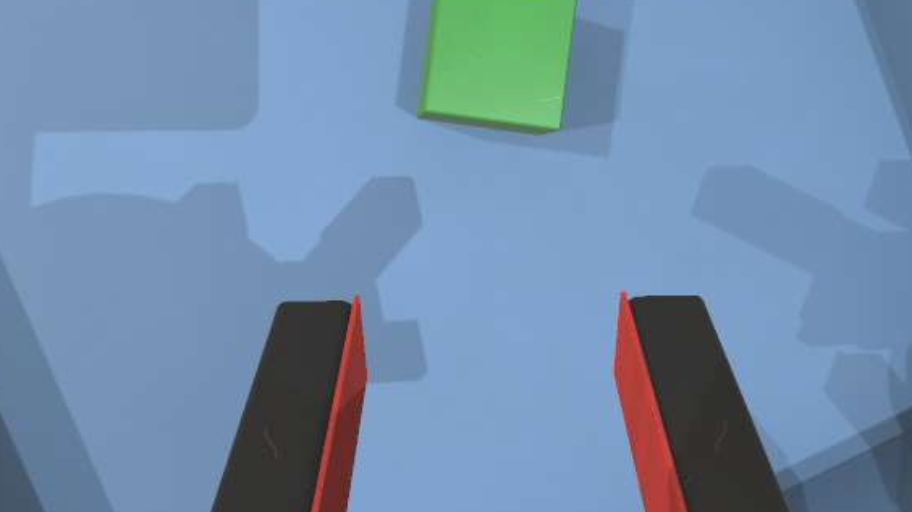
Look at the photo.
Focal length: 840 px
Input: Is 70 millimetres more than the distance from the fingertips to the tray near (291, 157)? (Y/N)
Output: N
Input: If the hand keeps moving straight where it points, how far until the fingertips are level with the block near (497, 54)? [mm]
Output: 92 millimetres
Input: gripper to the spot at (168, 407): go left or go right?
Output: left
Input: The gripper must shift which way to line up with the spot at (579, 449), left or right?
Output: right
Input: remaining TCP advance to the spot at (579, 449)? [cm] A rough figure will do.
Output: 7 centimetres
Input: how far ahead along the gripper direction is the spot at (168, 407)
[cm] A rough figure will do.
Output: 7 centimetres
